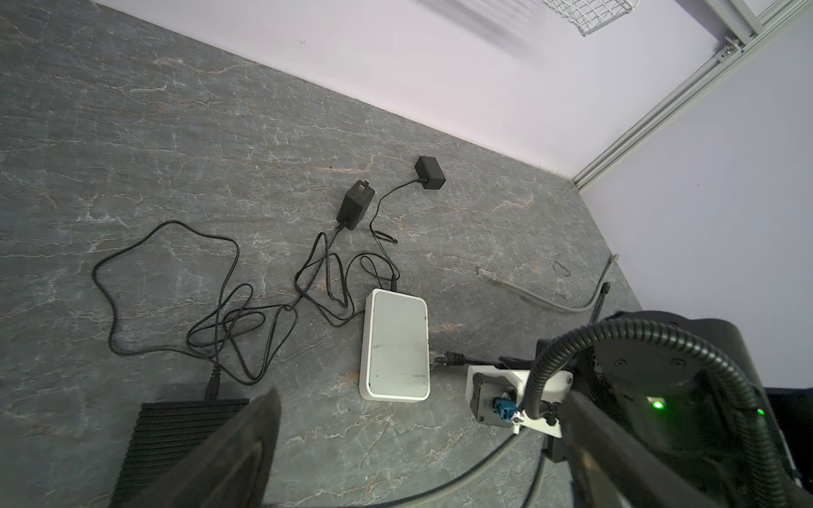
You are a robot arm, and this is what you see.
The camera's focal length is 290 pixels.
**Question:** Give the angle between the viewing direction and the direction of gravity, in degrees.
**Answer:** 41

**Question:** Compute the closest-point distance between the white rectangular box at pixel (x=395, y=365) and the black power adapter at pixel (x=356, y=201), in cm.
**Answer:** 9.1

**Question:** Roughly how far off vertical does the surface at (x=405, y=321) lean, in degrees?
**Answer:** 87

